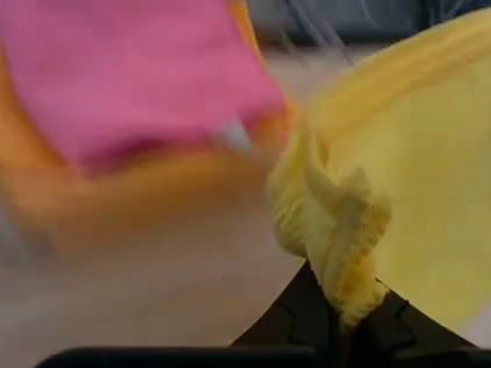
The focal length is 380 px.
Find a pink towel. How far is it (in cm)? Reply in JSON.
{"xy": [139, 73], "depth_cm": 24.0}
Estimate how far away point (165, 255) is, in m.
0.259
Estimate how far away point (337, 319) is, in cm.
7.9
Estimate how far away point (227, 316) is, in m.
0.256
